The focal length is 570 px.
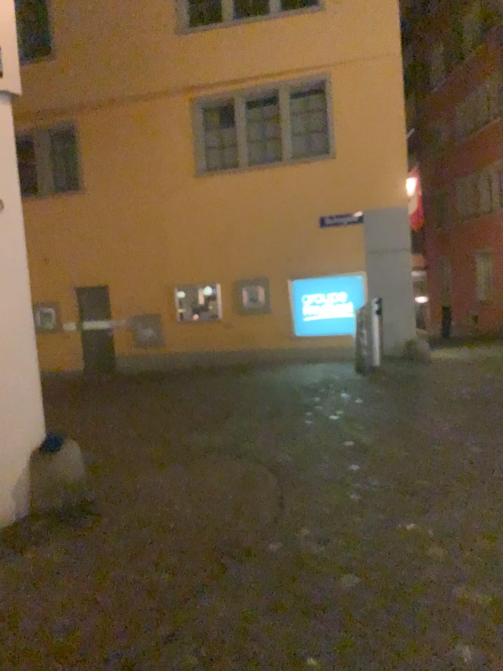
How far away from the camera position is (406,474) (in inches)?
173

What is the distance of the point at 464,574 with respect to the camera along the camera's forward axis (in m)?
2.89

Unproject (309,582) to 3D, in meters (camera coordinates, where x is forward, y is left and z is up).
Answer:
(2.94, -0.31, -1.32)

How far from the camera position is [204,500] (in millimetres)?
4184

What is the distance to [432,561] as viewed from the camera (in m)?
3.04

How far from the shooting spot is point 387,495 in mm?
4016

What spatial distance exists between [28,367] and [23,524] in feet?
3.57

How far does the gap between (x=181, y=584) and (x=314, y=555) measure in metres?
0.76

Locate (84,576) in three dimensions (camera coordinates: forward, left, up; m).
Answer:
(3.19, 0.94, -1.40)

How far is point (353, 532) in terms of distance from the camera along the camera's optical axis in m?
3.48

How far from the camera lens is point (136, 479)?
4.66 m

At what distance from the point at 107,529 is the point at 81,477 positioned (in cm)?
61

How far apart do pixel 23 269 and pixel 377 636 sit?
3.22 m

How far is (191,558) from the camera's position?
3324 mm

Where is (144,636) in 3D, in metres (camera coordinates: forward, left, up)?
(2.63, 0.49, -1.43)

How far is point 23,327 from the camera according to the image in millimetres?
4074
